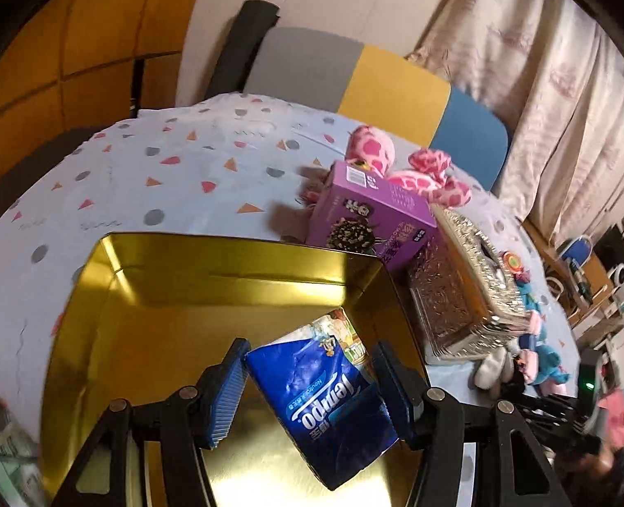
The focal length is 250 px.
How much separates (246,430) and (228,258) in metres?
0.151

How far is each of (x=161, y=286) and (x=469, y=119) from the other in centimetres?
113.4

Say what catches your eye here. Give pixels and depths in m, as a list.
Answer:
- ornate silver embossed metal box [457, 294]: 0.213 m
- purple cardboard box [370, 224]: 0.246 m
- open shiny gold metal tin [181, 286]: 0.219 m
- tabletop [157, 183]: 0.314 m
- pink spotted plush toy [414, 181]: 0.358 m

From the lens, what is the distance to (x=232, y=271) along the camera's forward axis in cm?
23.8

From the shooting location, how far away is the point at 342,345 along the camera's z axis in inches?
3.98

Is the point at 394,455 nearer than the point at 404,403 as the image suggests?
No

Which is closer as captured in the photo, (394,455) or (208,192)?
(394,455)

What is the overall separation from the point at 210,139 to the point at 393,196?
14.66 inches

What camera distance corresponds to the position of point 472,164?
865mm

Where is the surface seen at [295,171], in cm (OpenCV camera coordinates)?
(-2.9, -14.4, 42.6)

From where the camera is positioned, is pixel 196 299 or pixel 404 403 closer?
pixel 404 403

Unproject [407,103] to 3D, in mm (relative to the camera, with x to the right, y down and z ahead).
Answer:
(359, -579, 786)

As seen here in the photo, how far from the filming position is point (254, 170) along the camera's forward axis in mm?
390

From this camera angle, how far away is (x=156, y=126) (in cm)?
44.0

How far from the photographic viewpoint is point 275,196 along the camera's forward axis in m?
0.358

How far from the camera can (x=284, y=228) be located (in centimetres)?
31.7

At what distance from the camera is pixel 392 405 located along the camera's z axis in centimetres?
7.5

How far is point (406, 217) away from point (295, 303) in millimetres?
139
